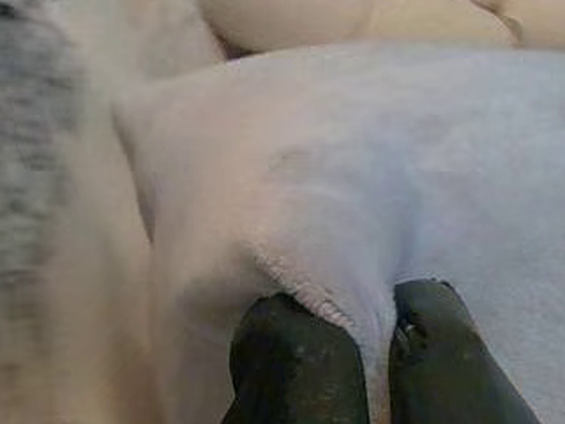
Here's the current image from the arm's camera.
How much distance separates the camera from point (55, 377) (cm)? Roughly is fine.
Around 26 centimetres
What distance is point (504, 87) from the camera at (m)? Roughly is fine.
Around 0.17 metres
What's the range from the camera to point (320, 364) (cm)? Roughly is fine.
Around 7 centimetres
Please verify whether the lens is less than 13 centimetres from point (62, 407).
No
